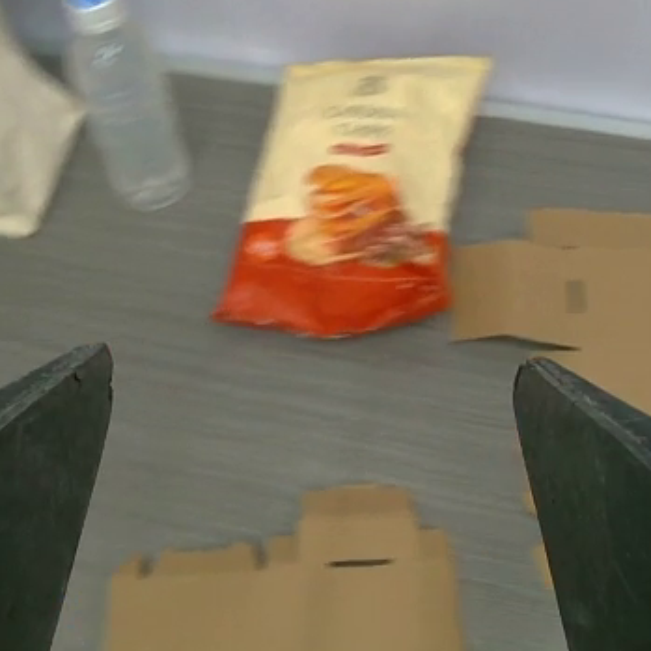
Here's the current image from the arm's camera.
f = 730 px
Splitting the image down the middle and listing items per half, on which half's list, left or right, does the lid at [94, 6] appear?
Left
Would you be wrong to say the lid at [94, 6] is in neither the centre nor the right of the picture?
No
